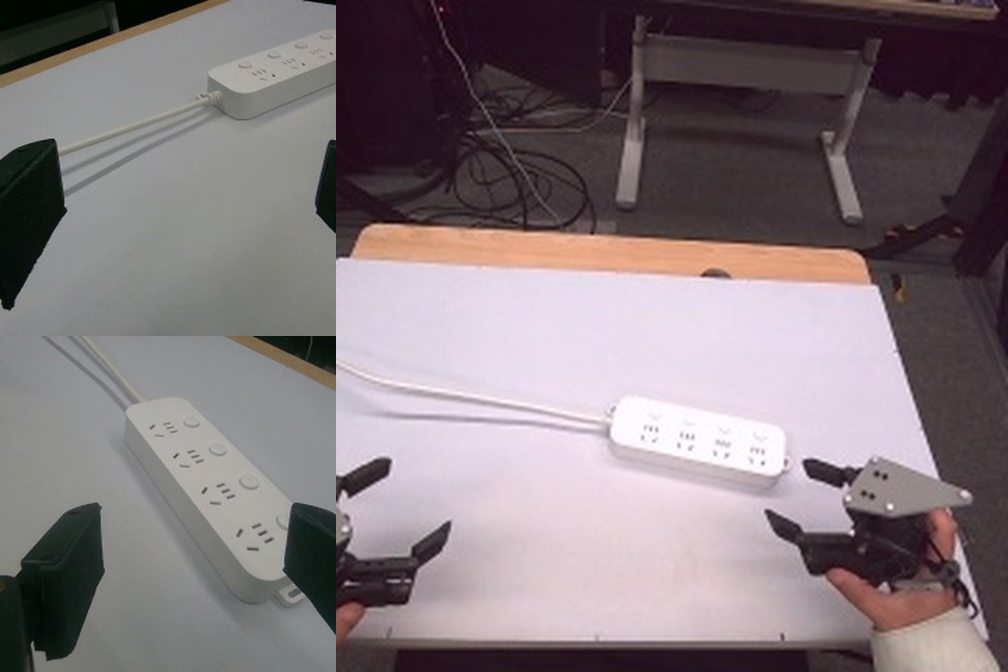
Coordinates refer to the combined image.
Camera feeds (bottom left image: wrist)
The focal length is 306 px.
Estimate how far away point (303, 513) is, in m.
0.093
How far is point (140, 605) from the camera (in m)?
0.194
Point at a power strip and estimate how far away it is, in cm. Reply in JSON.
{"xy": [215, 489], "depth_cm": 22.4}
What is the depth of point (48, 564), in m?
0.066
